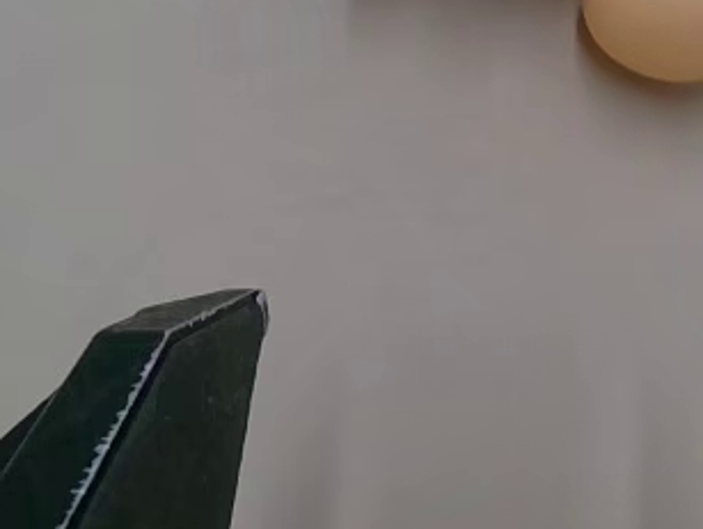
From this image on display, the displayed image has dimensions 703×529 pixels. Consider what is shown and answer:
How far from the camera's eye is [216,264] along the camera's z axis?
196mm

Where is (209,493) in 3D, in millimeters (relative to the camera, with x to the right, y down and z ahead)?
(-13, 21, 86)

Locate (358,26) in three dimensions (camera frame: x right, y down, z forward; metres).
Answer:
(0.002, -0.059, 0.228)

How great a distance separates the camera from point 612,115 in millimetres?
227

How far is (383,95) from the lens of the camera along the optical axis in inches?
8.71

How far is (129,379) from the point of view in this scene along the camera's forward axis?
0.237 ft

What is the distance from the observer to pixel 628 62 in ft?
0.706

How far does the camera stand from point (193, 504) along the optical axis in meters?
0.080

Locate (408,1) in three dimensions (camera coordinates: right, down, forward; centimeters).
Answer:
(1.5, -6.8, 23.2)

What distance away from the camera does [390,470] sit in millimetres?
181

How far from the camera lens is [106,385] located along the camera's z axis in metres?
0.072

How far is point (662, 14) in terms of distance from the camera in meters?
0.209
